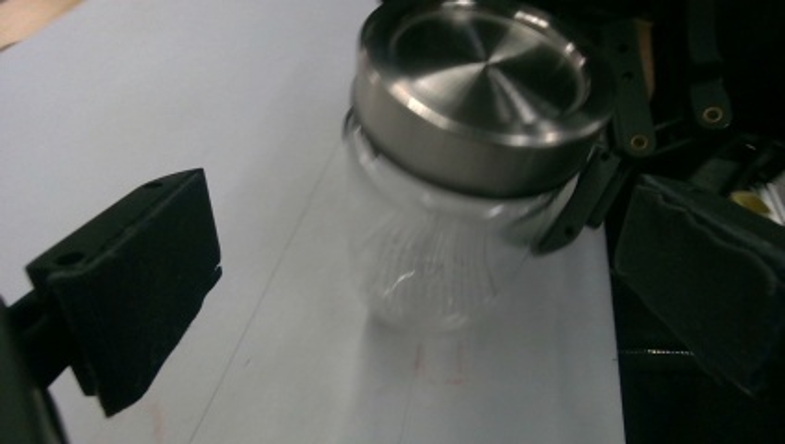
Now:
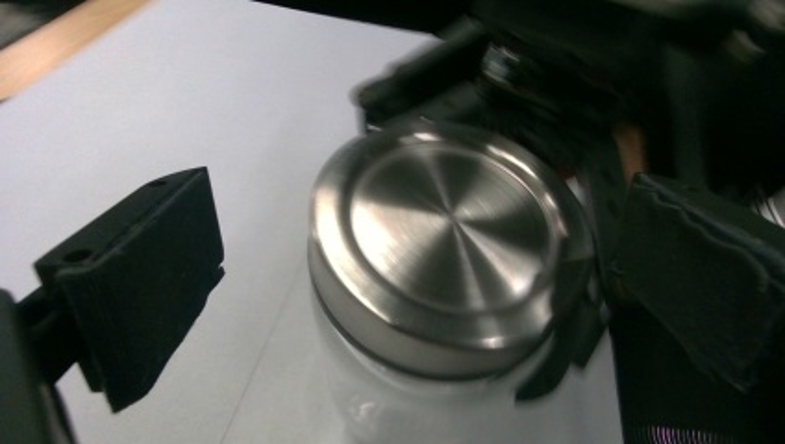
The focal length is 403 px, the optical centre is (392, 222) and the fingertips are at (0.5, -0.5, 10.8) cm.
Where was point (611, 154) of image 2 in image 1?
[628, 28]
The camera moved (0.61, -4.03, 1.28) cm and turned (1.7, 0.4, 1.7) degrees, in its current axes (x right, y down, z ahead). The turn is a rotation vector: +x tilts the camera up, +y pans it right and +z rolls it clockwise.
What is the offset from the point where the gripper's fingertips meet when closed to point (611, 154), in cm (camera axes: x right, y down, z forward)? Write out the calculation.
Same point in image 1: (628, 28)
Lens distortion: small
With the camera's turn undone = (628, 28) rotated by (-1.7, -0.4, -1.7) degrees = (615, 37)
Parallax in y = 37 - 154 = -117 px
Pixels from centre = 37 - 222 = -185 px
Depth = (focal length * move down - pixels from centre * move ahead) / parallax = (403 * (-4.03) - (-185) * 1.28) / (-117) = (-1624.09 - (-236.8)) / (-117) = -1387.29 / (-117) = 11.9 cm
Right of the camera = (x - centre x) * depth / focal length = (611 - 392) * 11.9 / 403 = 6.5 cm
Down from the camera = (y - centre y) * depth / focal length = (154 - 222) * 11.9 / 403 = -2.0 cm
From the fingertips = (right, down, depth) - fingertips = (6.5, -2.0, 11.9) - (0.5, -0.5, 10.8) = (6.0, -1.5, 1.1) cm
Between the fingers? no
